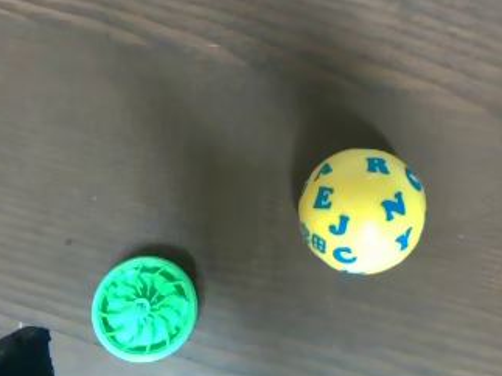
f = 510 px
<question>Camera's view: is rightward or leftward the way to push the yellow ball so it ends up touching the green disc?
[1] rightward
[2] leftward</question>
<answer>[2] leftward</answer>
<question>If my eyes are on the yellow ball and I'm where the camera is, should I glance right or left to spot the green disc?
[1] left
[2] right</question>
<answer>[1] left</answer>
